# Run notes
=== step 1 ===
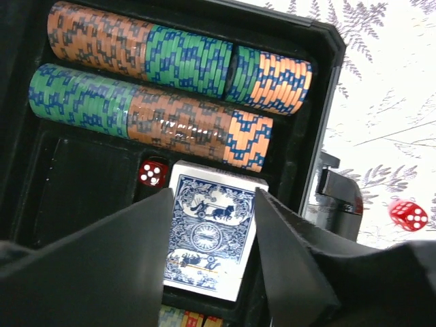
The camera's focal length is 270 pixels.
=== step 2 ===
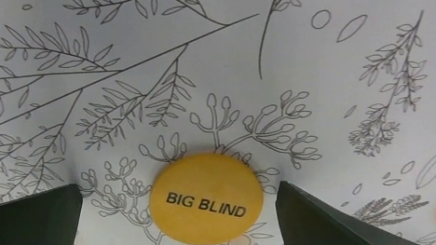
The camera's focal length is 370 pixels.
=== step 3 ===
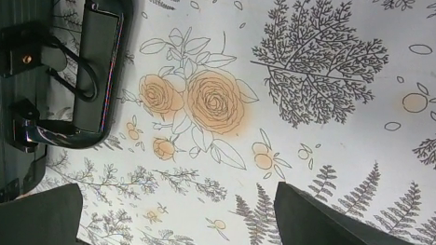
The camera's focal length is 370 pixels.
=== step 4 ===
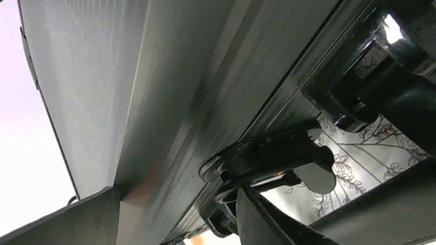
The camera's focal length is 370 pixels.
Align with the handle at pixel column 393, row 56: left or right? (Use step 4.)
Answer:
Right
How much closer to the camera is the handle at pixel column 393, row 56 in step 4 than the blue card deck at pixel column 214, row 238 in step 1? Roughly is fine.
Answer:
11 centimeters
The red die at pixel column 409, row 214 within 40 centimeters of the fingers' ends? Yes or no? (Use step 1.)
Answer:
Yes
